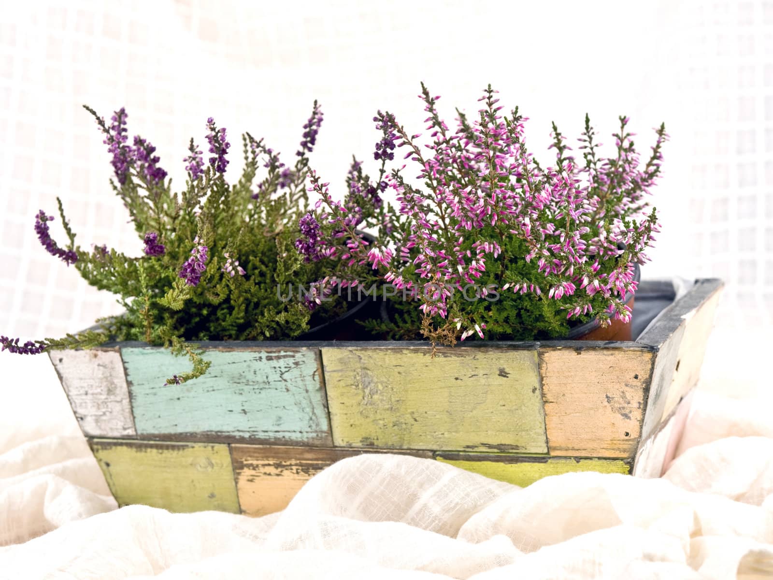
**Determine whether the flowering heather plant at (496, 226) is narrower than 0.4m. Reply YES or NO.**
YES

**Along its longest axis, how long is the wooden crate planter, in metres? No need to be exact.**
0.37m

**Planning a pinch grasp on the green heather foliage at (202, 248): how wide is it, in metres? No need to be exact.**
0.21m

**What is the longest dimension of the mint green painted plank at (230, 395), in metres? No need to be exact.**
0.12m

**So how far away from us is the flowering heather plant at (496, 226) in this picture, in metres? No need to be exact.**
0.76m

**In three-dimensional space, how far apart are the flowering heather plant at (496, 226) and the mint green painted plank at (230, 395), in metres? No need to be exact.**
0.20m

